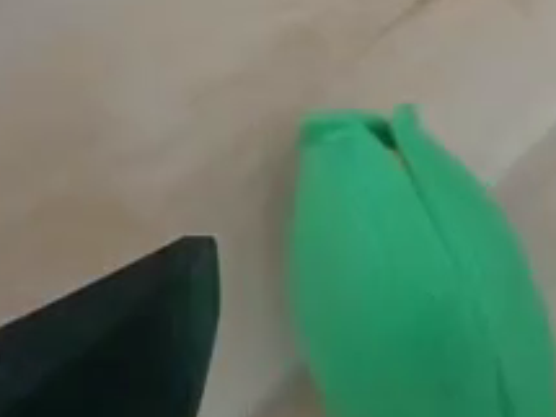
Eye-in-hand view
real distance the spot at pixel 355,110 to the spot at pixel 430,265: 5 cm.
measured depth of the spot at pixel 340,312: 17 cm.
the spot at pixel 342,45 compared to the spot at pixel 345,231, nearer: The spot at pixel 345,231.
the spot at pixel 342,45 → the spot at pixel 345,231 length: 5 cm.
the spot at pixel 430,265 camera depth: 16 cm.
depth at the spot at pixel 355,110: 19 cm.
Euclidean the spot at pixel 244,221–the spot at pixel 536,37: 9 cm.
